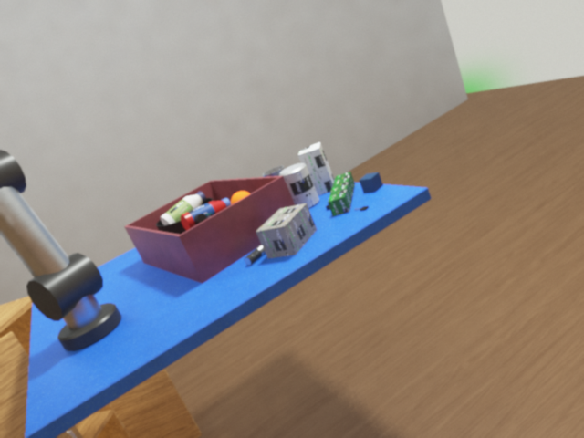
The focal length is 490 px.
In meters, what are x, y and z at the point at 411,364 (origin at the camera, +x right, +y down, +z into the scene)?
(0.496, 0.602, 2.010)

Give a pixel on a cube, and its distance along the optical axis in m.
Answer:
(370, 182), 1.183 m

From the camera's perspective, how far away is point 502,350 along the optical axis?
6.182 ft

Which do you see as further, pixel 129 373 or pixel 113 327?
pixel 113 327

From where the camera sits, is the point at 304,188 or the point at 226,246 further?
the point at 304,188

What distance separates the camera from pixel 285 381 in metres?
2.23

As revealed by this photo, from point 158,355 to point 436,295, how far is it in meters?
1.83

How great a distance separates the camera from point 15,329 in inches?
75.46

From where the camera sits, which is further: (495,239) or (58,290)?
(495,239)

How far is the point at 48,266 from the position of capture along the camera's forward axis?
97.3cm

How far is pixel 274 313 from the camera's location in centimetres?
287.5

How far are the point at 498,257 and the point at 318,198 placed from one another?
157.9 cm

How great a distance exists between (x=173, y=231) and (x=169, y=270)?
0.11m

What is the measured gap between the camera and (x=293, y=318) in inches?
107.81

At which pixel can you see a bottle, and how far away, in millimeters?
[205, 209], 1183 millimeters

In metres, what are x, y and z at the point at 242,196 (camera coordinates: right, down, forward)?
(-0.123, -0.055, 1.201)

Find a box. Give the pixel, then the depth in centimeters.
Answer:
(341, 194), 114.0 centimeters

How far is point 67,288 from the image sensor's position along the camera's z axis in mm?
968

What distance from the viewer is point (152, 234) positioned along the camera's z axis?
118.2 cm

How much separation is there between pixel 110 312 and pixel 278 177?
1.596ft
